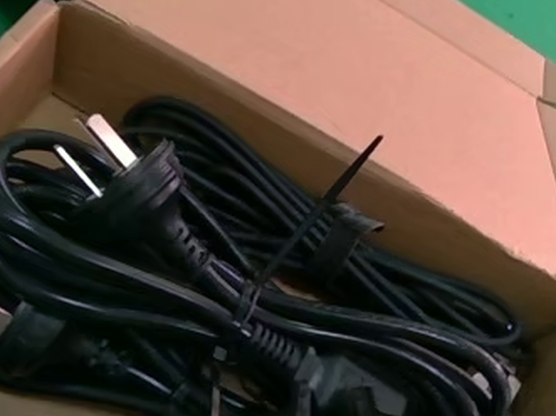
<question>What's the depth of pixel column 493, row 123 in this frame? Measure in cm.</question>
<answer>34.2</answer>
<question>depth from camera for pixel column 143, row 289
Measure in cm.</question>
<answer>19.4</answer>
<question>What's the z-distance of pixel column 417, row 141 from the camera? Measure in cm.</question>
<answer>28.6</answer>
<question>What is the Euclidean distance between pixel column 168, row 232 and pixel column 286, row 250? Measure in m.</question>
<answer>0.049</answer>
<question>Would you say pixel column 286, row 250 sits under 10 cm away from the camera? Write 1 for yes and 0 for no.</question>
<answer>0</answer>
